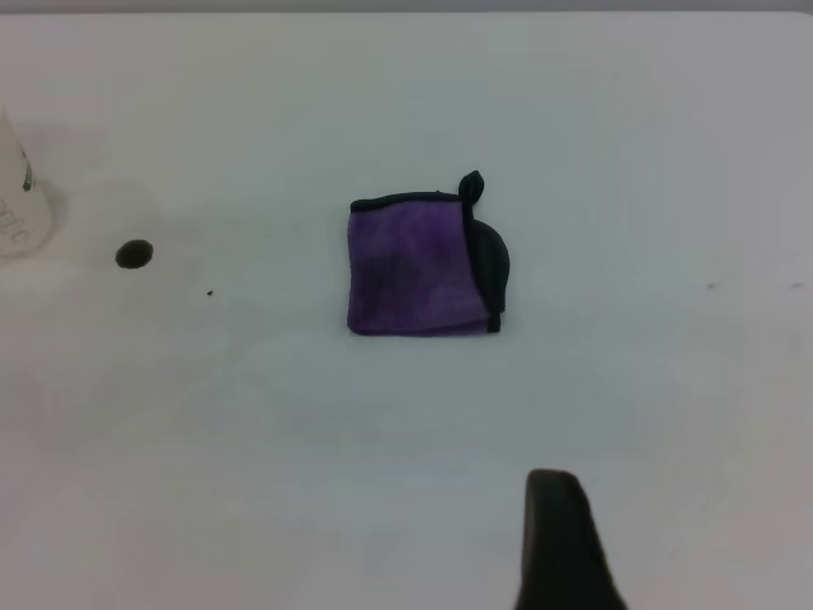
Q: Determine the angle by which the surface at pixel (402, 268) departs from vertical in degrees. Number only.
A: 84
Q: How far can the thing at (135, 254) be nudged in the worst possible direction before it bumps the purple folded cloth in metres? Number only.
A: 0.154
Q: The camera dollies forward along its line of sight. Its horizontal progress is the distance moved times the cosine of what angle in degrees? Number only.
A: 57
